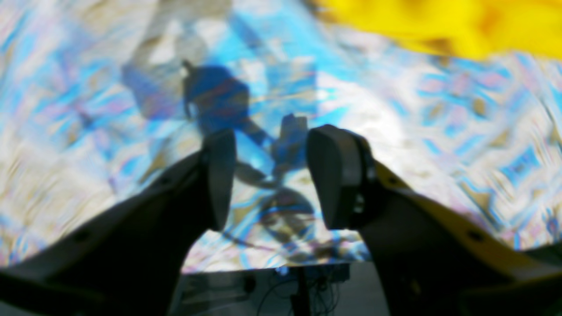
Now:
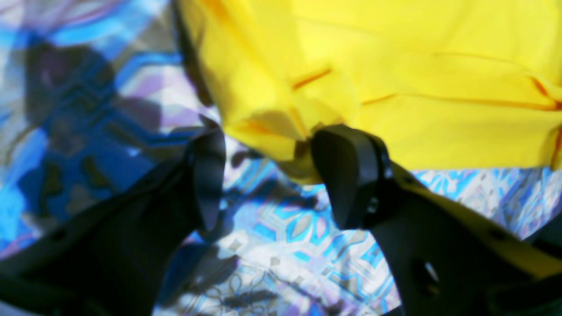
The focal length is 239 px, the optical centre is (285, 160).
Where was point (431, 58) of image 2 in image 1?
out of view
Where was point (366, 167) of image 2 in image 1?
moved
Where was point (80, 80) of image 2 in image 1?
out of view
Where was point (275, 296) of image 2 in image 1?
hidden
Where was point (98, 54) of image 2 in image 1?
out of view
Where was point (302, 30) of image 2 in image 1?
out of view
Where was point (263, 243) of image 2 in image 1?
[396, 123]
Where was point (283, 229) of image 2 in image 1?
[417, 111]
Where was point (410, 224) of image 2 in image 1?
on the gripper
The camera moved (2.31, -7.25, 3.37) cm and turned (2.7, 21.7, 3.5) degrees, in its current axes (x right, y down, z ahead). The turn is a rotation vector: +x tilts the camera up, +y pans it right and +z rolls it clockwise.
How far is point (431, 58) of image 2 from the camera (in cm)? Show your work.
Match in image 1: out of view, so can't triangulate
Depth by eye ≈ 13.9 cm
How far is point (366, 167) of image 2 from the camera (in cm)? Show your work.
Match in image 1: it moved, so can't triangulate
Depth by eye ≈ 7.9 cm
